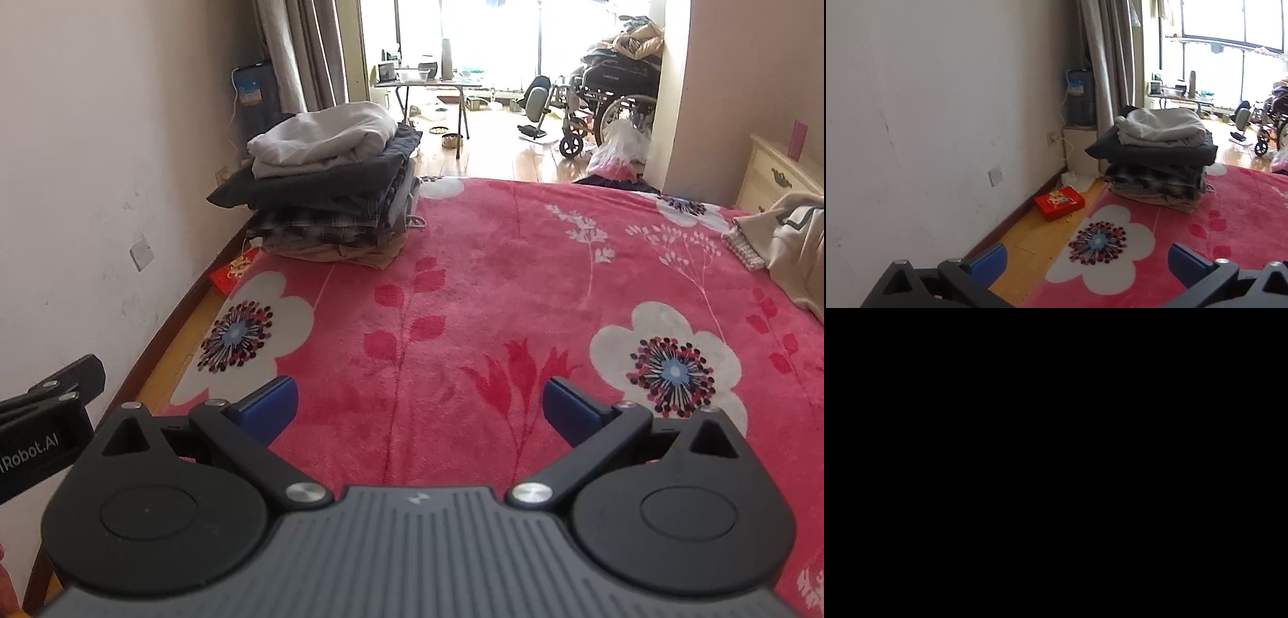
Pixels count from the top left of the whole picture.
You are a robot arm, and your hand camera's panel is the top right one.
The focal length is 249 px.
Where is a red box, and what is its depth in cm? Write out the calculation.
Position in the image: (1058, 206)
Edges: (1038, 211), (1080, 195)
Size in pixels = √((1080 − 1038)² + (211 − 195)²) = 45 px
True size ≈ 27.1 cm
Distance = focal length × true size ÷ size in pixels = 249 × 27.1 ÷ 45 = 150.0 cm
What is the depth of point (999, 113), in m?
1.150
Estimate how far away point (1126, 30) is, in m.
1.415
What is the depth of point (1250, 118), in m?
1.925
